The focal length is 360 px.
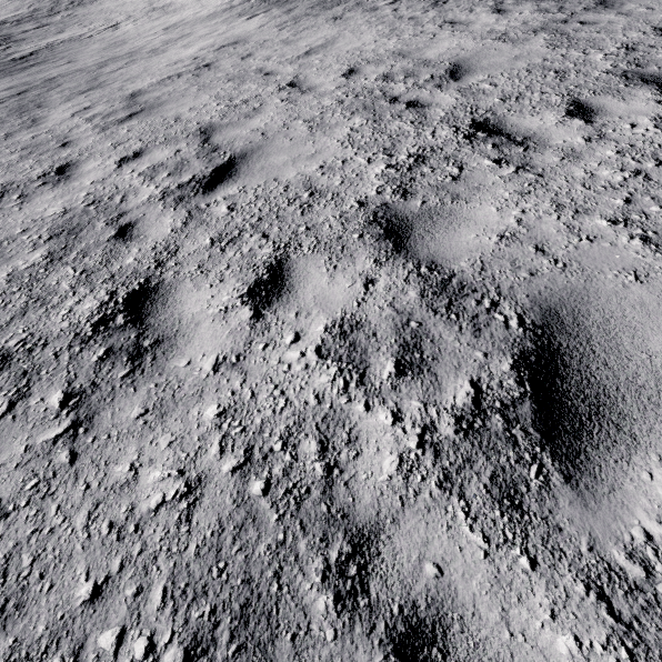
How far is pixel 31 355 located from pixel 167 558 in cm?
190

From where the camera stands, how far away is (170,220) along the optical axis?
368 cm

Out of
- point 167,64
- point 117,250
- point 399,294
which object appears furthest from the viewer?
point 167,64

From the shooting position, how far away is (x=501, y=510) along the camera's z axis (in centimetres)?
148

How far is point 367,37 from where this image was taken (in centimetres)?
820

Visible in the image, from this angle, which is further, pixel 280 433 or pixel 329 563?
pixel 280 433

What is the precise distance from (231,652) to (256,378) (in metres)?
1.24

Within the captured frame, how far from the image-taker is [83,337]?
8.43ft

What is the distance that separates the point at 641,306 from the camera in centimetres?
210

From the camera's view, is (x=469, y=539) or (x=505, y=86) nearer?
(x=469, y=539)

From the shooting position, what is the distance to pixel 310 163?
414cm

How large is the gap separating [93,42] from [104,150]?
1641cm

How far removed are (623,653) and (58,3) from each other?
49.5m

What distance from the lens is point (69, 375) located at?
2.32m

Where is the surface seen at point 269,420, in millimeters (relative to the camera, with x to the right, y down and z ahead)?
(-338, 489, 1921)

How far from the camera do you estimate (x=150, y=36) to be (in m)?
14.8

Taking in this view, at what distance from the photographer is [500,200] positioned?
308cm

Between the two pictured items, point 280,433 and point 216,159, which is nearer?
point 280,433

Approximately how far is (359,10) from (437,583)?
13.7 m

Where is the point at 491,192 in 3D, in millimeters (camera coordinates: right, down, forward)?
(1414, -1218, 3185)

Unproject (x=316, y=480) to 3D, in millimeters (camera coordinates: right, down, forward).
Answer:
(-73, 708, 1666)

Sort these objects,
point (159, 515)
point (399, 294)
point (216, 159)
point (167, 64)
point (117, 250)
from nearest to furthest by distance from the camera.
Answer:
point (159, 515) < point (399, 294) < point (117, 250) < point (216, 159) < point (167, 64)

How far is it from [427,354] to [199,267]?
2.05 metres
